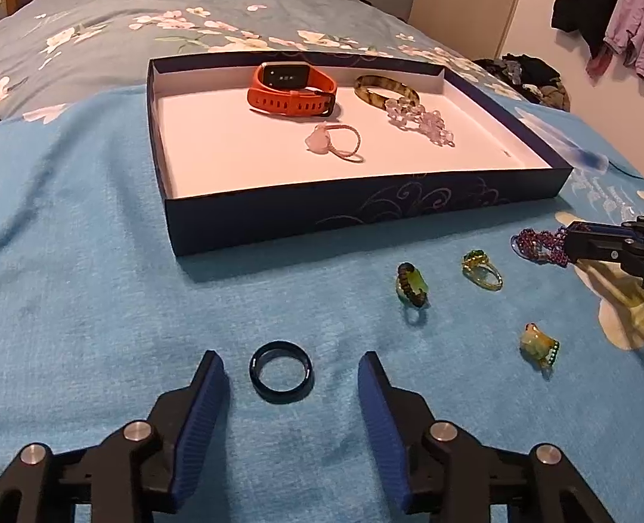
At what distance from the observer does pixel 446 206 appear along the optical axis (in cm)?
20.7

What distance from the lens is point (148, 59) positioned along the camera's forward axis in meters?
0.41

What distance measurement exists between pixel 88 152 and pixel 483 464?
0.807ft

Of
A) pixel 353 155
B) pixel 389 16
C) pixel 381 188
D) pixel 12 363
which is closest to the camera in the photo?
pixel 12 363

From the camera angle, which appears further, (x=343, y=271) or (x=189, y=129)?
(x=189, y=129)

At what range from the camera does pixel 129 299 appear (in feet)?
0.44

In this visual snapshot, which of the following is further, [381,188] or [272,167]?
[272,167]

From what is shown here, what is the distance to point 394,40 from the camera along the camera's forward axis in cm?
89.9

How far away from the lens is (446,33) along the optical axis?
197.9cm

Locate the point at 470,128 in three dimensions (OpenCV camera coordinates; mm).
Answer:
(143, -126, 313)

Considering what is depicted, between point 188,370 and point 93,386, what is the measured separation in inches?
1.44

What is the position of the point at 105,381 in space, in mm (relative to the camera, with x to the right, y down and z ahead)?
(-76, 43, 109)

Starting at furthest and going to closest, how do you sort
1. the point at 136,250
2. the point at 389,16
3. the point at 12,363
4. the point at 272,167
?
the point at 389,16, the point at 272,167, the point at 136,250, the point at 12,363

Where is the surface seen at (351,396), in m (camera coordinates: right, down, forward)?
(0.011, 0.049, 0.127)

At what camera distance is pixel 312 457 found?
109mm

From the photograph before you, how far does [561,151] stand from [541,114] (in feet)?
0.42

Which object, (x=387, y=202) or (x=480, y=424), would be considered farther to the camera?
(x=387, y=202)

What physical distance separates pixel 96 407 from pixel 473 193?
0.22 m

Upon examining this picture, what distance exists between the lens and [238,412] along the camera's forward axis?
114mm

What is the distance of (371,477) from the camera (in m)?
0.11

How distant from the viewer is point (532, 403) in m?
0.14

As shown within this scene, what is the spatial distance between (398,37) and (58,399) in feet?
3.73

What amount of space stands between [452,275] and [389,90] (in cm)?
22.9
